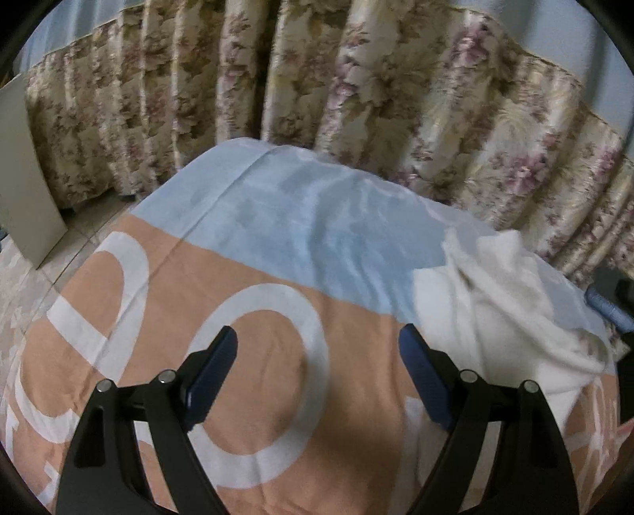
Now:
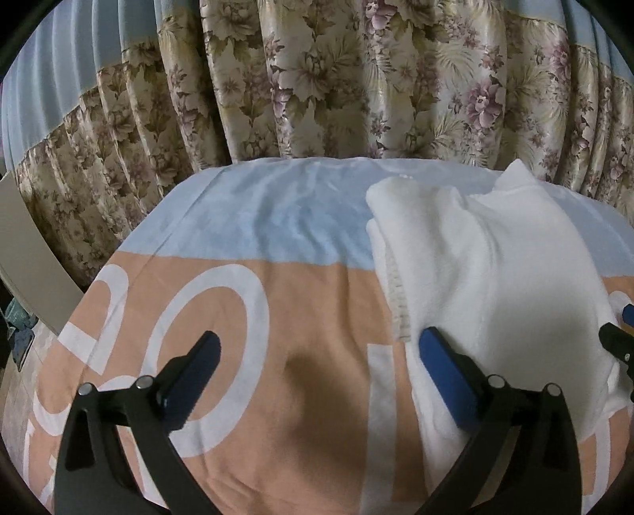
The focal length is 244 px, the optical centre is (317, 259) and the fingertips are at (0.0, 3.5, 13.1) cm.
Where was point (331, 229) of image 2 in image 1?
[383, 273]
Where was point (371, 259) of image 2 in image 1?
[415, 317]
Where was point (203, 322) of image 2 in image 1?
[256, 351]
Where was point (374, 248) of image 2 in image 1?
[418, 306]
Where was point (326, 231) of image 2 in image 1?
[379, 274]
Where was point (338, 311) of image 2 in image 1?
[389, 366]
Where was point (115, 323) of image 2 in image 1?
[133, 321]
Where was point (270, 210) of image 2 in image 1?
[324, 228]
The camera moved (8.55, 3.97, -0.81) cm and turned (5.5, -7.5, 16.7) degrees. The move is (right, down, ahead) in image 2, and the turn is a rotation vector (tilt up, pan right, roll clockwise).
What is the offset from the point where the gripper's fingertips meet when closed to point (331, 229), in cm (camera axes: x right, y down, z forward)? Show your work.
Match in image 1: (383, 273)
Lens distortion: small
Corrected for the turn = (383, 273) rotated by (-5.5, 7.5, -16.7) degrees = (424, 272)
Parallax in x = 424 - 331 = 93 px
Pixels from centre = 424 - 317 = 107 px
Depth = (focal length * move right - pixels from centre * move ahead) / parallax = (244 * 8.55 - 107 * (-0.81)) / 93 = (2086.2 - (-86.67)) / 93 = 2172.87 / 93 = 23.4 cm
Right of the camera = (x - centre x) * depth / focal length = (331 - 317) * 23.4 / 244 = 1.3 cm
Down from the camera = (y - centre y) * depth / focal length = (229 - 259) * 23.4 / 244 = -2.9 cm
From the fingertips = (right, down, depth) - fingertips = (1.3, -2.9, 23.4) - (0.0, 3.5, 13.1) = (1.3, -6.4, 10.3) cm
Between the fingers? no
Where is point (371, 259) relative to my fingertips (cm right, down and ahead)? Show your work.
Match in image 1: (415, 317)
Lens distortion: too large to triangulate
Depth: about 19.7 cm
Right of the camera: about 4.5 cm
Down from the camera: about -0.1 cm
From the fingertips = (right, down, depth) - fingertips = (4.5, -0.1, 19.7) - (0.0, 3.5, 13.1) = (4.5, -3.6, 6.6) cm
Between the fingers? no
